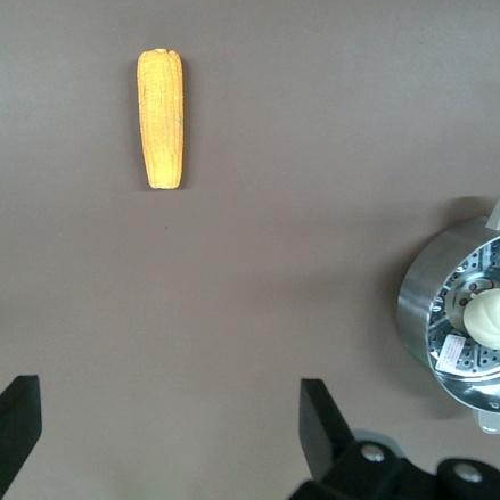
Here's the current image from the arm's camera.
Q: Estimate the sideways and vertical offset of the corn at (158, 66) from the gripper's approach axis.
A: Left 3.4 centimeters, then up 19.6 centimeters.
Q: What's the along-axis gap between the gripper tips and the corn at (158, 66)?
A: 33.4 centimeters.
